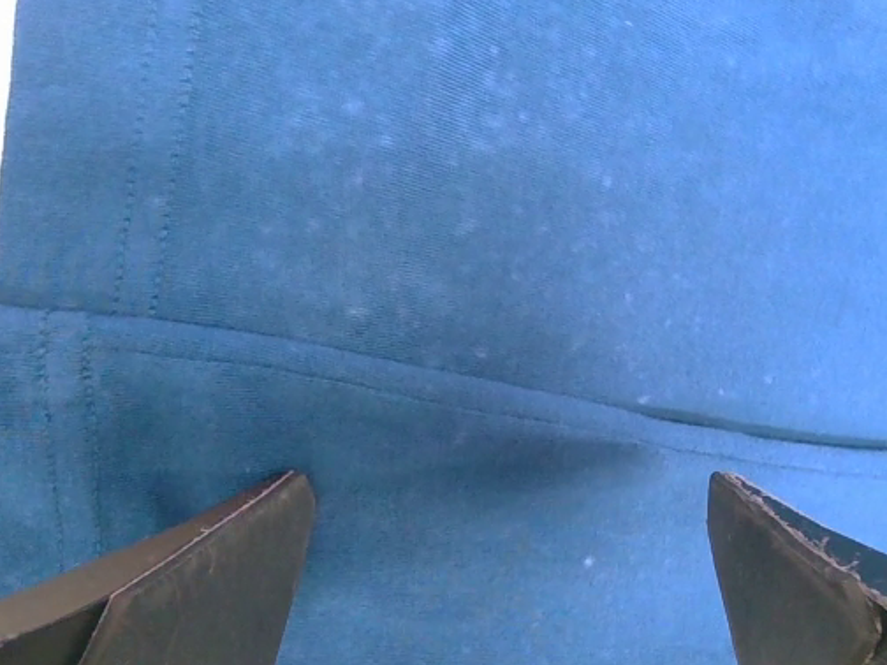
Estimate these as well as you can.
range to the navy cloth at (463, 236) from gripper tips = 0.055 metres
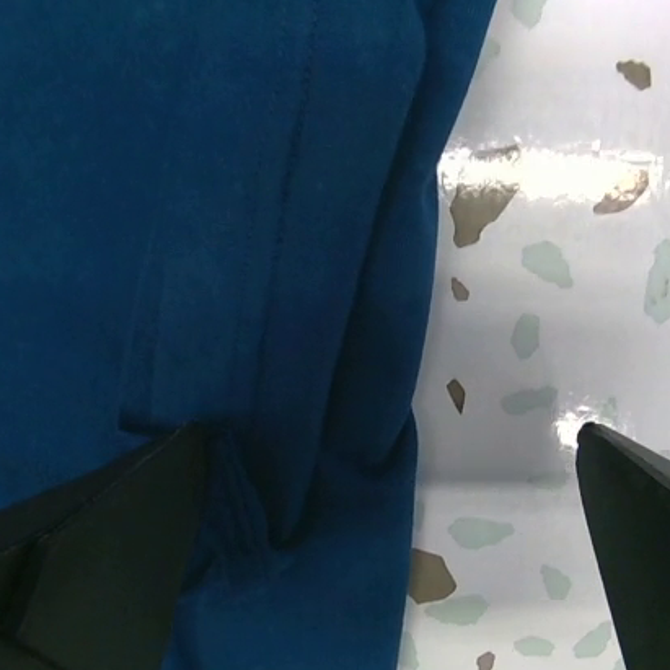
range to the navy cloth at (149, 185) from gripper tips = 0.078 metres
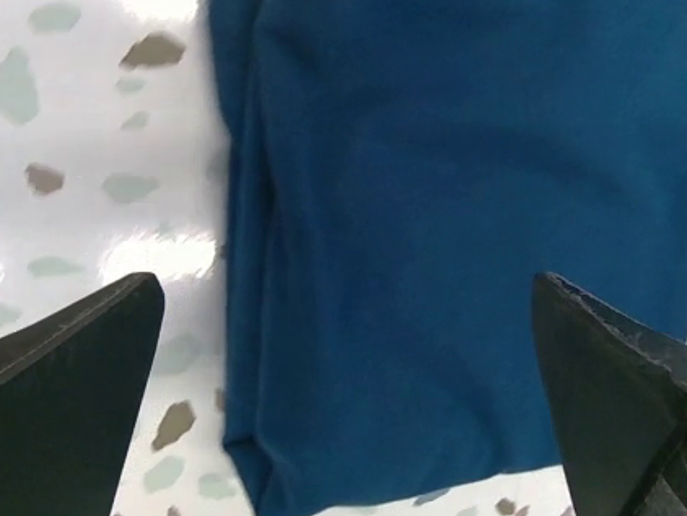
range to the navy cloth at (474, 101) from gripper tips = 0.099 metres
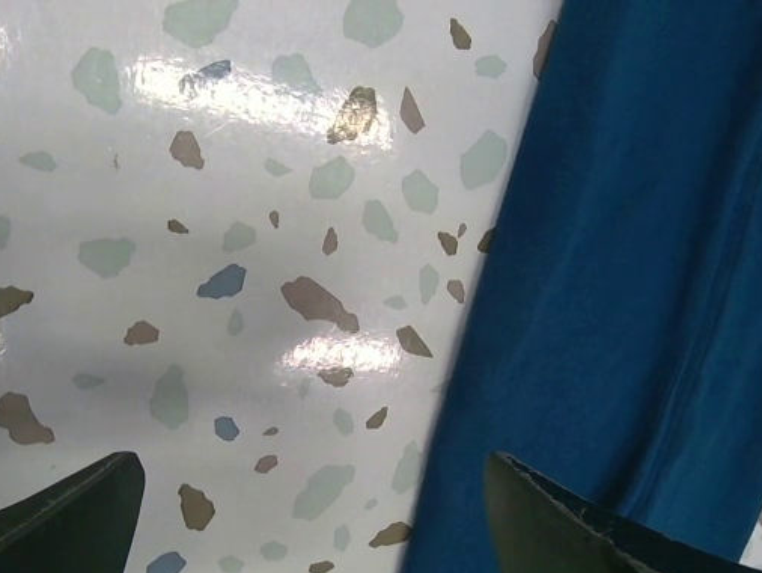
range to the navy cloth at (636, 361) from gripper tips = 0.164 metres
